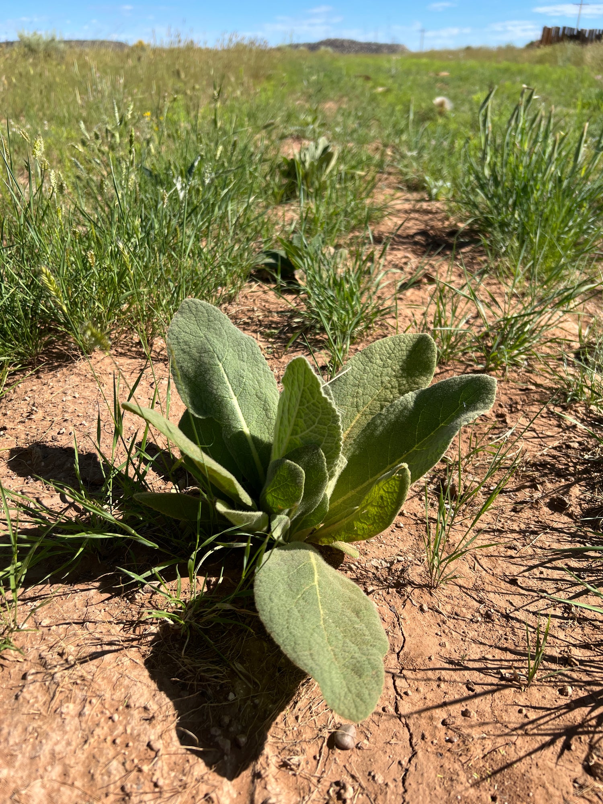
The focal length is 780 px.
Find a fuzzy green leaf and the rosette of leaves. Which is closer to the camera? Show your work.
Fuzzy green leaf: at (323, 627), depth: about 63.9 cm
Rosette of leaves: at (310, 476), depth: about 71.1 cm
Compare the depths: 63.9 < 71.1
Answer: fuzzy green leaf
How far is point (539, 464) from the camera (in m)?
0.916
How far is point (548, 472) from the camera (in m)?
0.905
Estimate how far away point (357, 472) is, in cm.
77.7
